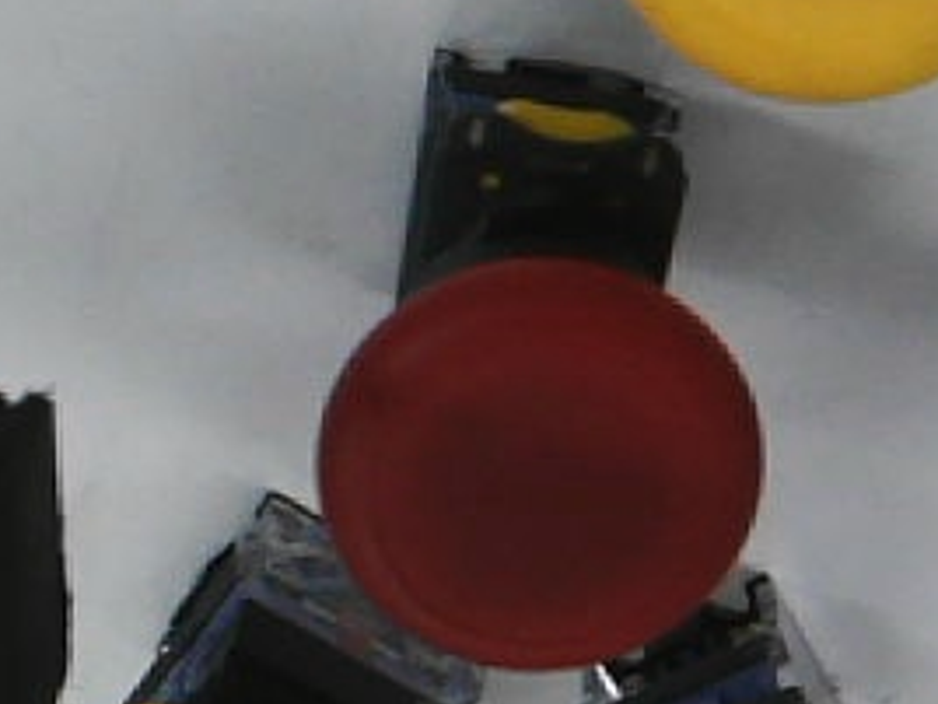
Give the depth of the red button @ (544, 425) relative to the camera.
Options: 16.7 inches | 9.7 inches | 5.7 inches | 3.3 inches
5.7 inches
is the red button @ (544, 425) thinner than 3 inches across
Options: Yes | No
Yes
